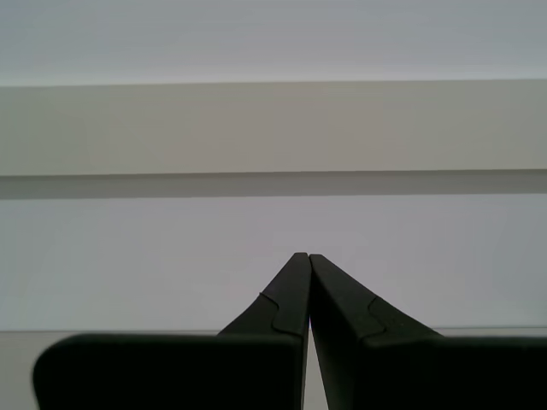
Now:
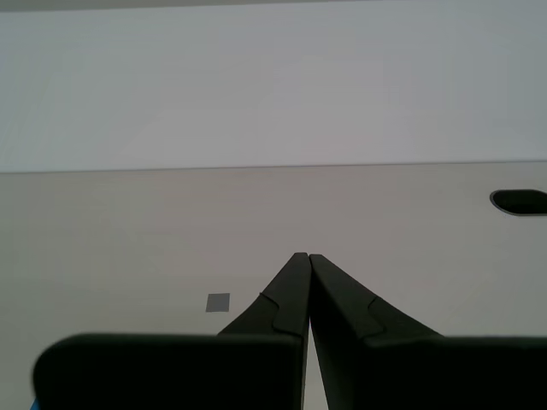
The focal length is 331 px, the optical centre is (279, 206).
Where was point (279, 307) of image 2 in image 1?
on the gripper
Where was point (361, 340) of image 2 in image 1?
on the gripper
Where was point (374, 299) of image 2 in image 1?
on the gripper
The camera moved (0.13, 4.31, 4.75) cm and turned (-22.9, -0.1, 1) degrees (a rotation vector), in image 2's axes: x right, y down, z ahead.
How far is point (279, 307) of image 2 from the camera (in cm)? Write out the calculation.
Same point in image 1: it moves with the camera, so can't triangulate
Depth: about 6.7 cm
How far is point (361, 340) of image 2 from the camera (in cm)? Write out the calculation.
Same point in image 1: it moves with the camera, so can't triangulate
Depth: about 5.6 cm
